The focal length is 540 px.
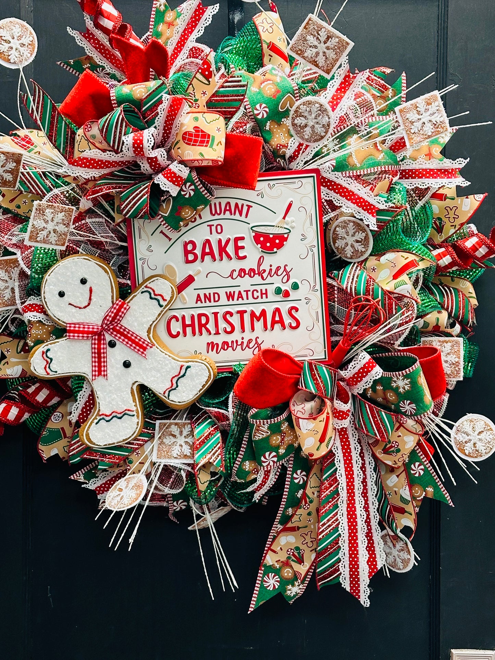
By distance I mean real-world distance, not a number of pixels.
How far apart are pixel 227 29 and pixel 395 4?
35 centimetres

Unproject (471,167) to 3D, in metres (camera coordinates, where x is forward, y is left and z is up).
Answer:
(1.10, -0.46, 0.33)

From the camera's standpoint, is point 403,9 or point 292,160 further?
point 403,9

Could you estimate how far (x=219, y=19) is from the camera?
3.46 ft

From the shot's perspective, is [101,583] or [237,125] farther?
[101,583]

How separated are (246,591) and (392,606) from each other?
30cm

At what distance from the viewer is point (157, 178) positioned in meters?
0.82

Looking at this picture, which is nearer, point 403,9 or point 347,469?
point 347,469

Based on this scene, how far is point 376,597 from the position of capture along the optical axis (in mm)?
1085

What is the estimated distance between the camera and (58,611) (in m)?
1.06

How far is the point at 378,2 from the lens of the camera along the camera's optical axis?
1088 millimetres

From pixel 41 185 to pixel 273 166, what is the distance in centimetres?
41

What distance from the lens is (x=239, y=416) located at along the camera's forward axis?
91cm

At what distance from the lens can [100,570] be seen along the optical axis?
1.06 meters

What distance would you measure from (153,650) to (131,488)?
1.32 feet

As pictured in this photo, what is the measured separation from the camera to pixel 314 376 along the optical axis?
852 mm

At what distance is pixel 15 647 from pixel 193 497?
50cm

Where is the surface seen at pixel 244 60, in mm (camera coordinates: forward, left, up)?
(954, 5, 477)

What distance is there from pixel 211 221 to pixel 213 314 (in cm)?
15

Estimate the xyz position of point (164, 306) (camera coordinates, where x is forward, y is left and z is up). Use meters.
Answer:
(0.88, 0.14, 0.04)

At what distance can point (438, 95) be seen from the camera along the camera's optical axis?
913 millimetres
